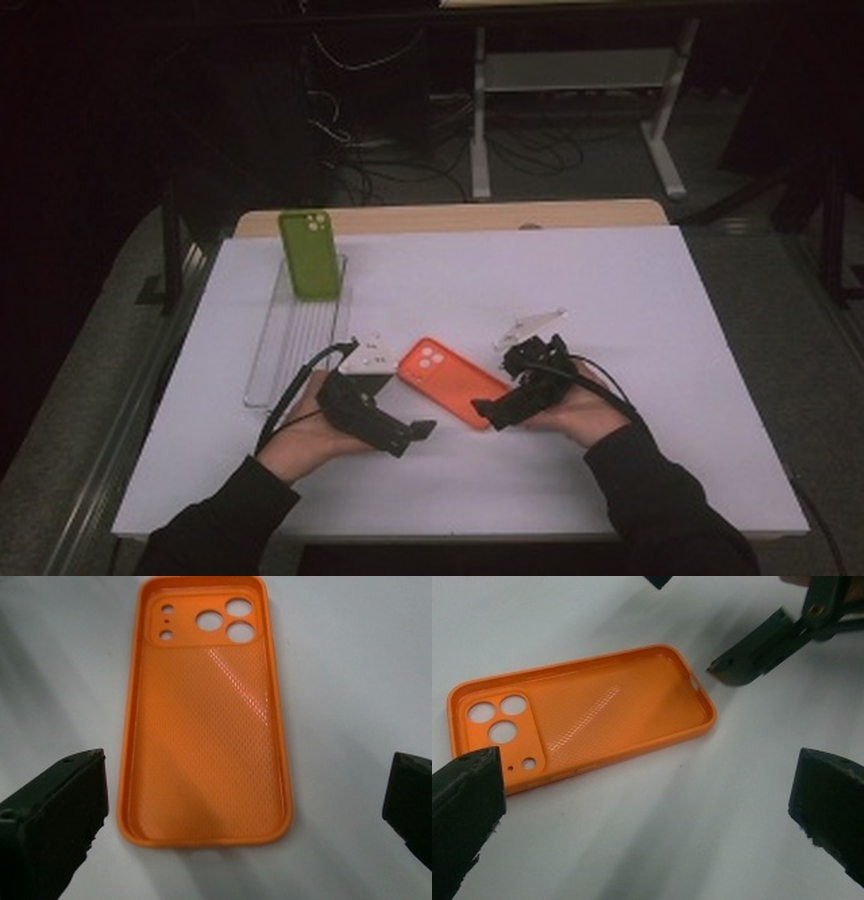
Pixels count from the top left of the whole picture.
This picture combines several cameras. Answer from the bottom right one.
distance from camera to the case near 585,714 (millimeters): 187
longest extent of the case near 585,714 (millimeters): 159
